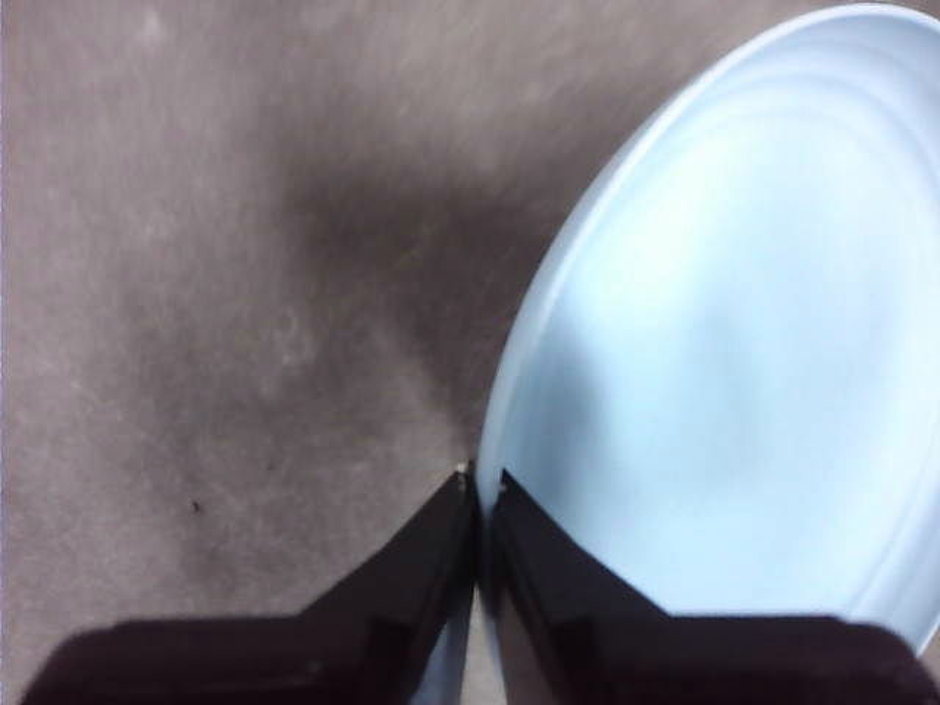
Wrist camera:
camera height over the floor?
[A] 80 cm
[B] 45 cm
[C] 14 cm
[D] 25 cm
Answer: [D] 25 cm
